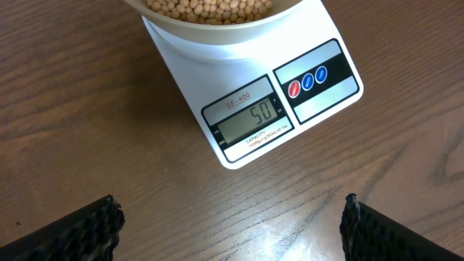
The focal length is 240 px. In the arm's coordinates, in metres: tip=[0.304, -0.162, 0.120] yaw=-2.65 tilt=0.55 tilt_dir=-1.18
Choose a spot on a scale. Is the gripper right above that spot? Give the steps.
Scale: pixel (264, 85)
Going straight down, the gripper lands at: (224, 179)
Error right in the picture ≈ 0.035 m
Error up in the picture ≈ 0.085 m
Picture right, in the arm's axes = (cos(yaw), sin(yaw)) = (cos(-2.65), sin(-2.65)) = (-0.882, -0.472)
Picture up, in the arm's axes = (-sin(yaw), cos(yaw)) = (0.472, -0.882)
Move = error right * picture right + error up * picture up = 0.035 * (-0.882, -0.472) + 0.085 * (0.472, -0.882) = (0.009, -0.091) m
Target = tip + move = (0.304, -0.162) + (0.009, -0.091) = (0.313, -0.253) m
Distance to move = sqrt(0.009^2 + (-0.091)^2) = 0.091 m
Lined up (within 0.02 m)? 0.091 >= 0.02, so no
